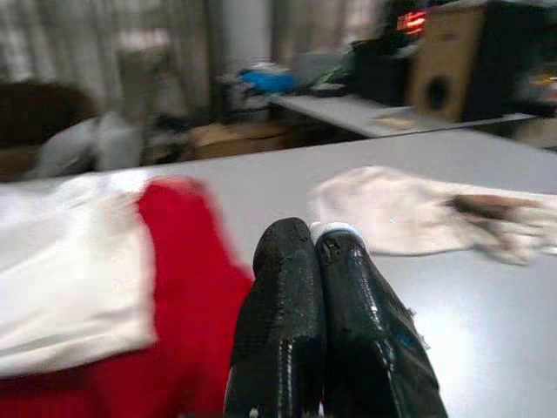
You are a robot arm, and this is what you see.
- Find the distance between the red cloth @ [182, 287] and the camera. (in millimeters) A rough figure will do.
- ~276 mm.
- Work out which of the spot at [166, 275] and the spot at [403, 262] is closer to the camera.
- The spot at [166, 275].
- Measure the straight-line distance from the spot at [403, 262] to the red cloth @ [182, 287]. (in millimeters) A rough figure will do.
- ~275 mm.
